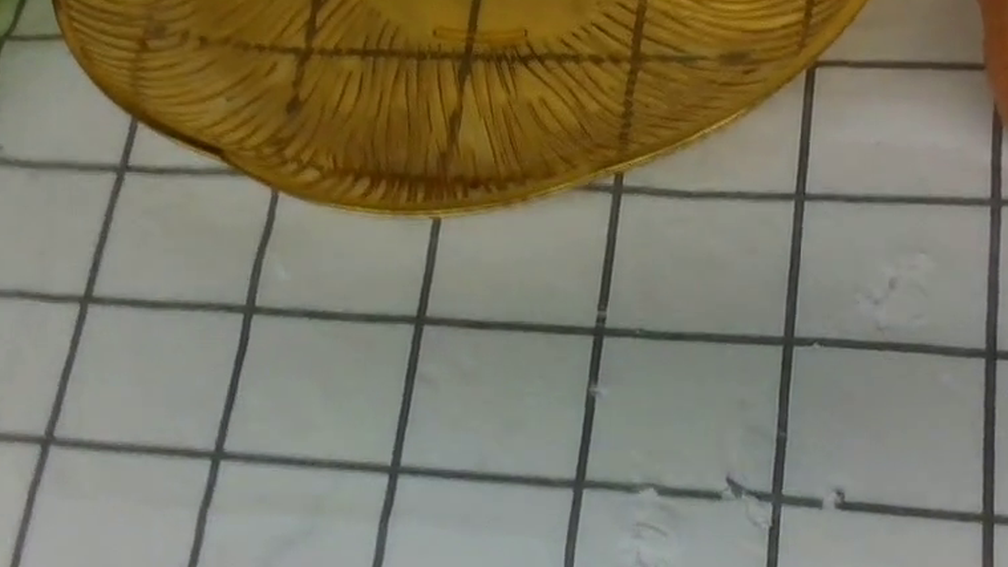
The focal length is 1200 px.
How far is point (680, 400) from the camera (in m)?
0.303
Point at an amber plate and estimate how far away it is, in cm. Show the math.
Location: (428, 55)
Edges: (75, 56), (817, 56)
Size in pixels = 817 − 75 = 742 px
Physical size ≈ 19.4 cm
Distance from the camera = focal length × physical size / size in pixels = 1200 × 19.4 / 742 = 31.4 cm
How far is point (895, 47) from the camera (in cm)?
32.5
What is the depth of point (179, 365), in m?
0.328
